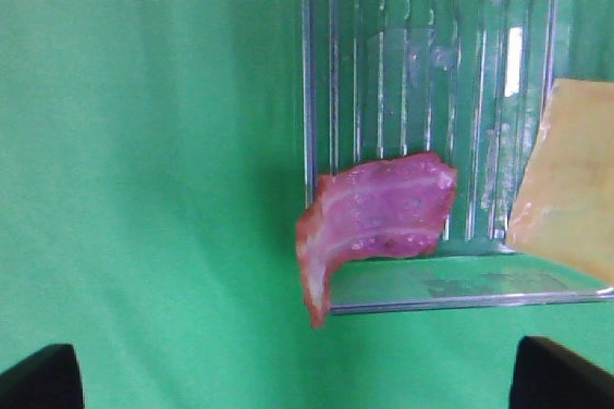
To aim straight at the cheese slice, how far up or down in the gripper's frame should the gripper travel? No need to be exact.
About 1 millimetre up.
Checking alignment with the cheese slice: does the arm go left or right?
From what I can see, right.
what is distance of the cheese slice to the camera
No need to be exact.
Close to 236 millimetres.
